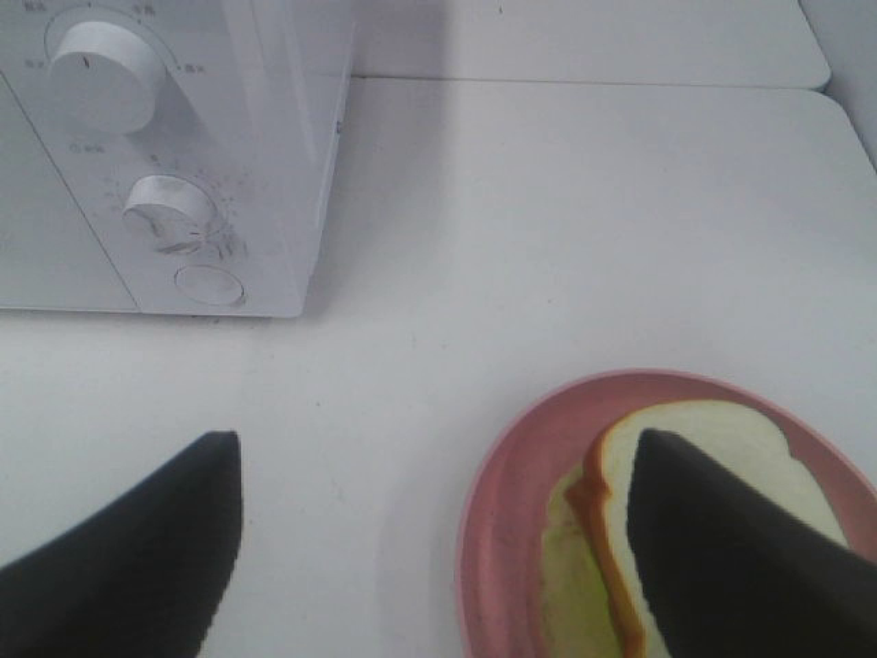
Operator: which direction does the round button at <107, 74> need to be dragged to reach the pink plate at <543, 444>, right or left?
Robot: right
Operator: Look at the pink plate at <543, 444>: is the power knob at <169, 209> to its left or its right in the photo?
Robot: left
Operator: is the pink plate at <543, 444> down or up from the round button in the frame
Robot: down
